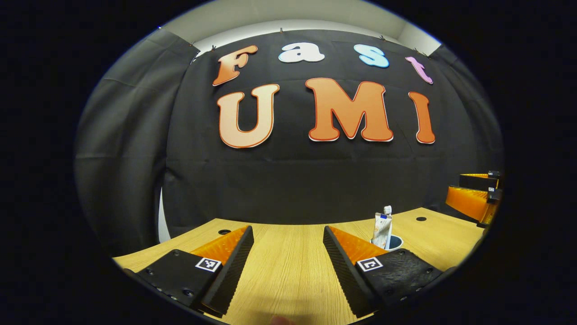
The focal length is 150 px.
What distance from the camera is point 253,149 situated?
0.664 m

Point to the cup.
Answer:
[395,244]

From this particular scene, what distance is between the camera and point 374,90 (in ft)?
1.817

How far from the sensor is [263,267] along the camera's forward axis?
1.046ft

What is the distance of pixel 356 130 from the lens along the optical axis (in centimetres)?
58.7

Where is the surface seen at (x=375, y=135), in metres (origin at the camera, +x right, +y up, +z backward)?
(0.413, 0.159, -0.578)

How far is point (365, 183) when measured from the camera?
611 mm

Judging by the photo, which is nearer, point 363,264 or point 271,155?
point 363,264

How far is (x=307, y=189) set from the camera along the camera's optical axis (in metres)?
0.648

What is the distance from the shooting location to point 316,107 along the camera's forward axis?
23.74 inches

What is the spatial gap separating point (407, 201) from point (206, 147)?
1.181 meters

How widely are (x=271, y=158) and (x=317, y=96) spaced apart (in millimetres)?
396

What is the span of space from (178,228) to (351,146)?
3.573 feet

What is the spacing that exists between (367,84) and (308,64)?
334 millimetres

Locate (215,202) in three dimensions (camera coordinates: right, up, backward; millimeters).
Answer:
(-414, -243, -726)

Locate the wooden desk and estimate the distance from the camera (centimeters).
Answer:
(288, 271), 30.2 centimeters

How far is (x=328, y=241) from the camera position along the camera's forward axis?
0.122 metres

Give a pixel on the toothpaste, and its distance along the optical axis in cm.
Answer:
(382, 230), 25.6 cm

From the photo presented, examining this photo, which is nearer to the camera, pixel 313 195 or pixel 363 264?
pixel 363 264
